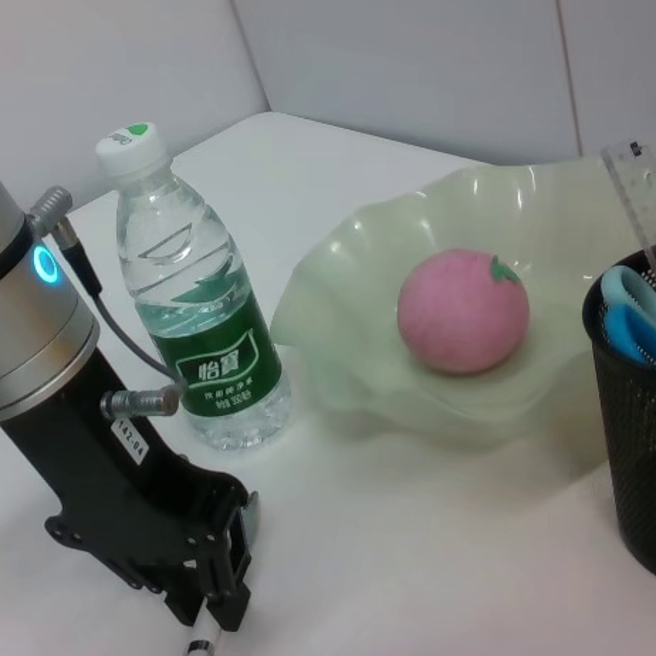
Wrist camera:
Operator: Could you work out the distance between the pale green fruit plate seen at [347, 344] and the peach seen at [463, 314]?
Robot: 72 millimetres
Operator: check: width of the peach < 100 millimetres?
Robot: yes
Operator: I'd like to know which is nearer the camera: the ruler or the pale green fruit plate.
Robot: the ruler
